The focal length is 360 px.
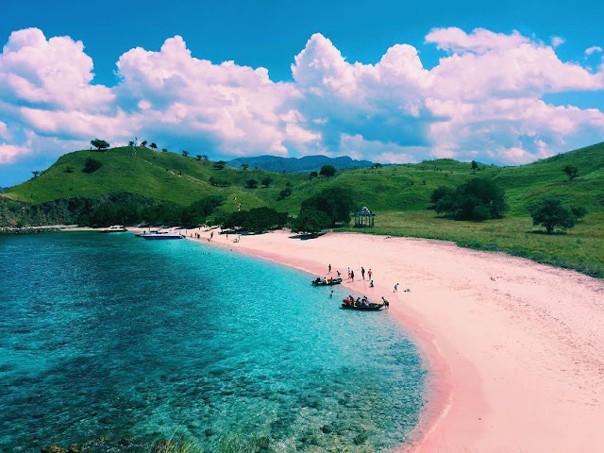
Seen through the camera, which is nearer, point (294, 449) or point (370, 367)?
point (294, 449)

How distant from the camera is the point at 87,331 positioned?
33.7 m

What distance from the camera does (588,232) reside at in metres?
75.5

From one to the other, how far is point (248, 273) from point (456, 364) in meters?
39.6

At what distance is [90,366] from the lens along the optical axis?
26.6 metres

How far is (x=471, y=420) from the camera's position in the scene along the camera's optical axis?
18641mm

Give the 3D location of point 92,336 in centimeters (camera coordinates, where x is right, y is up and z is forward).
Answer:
(-1893, -991, 3250)

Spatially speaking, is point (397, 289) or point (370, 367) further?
point (397, 289)

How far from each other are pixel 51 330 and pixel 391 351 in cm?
3112

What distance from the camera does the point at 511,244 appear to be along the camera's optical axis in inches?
2397

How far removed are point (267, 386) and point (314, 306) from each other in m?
17.7

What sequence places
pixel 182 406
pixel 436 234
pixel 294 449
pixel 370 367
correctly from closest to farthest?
pixel 294 449 → pixel 182 406 → pixel 370 367 → pixel 436 234

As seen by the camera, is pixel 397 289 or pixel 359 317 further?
pixel 397 289

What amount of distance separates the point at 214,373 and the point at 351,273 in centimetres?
2836

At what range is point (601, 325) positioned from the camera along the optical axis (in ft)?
93.4

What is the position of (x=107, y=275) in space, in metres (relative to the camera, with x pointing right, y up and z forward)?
(-32.00, -7.98, 59.19)

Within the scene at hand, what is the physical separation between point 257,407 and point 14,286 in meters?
48.9

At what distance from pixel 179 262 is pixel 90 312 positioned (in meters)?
30.9

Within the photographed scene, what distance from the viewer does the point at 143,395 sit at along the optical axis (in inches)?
889

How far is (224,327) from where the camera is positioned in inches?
1368

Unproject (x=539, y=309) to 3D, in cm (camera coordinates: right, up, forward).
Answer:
(2181, -759, 3312)

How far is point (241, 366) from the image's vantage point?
26406 mm

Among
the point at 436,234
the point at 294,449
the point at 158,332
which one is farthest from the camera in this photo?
the point at 436,234
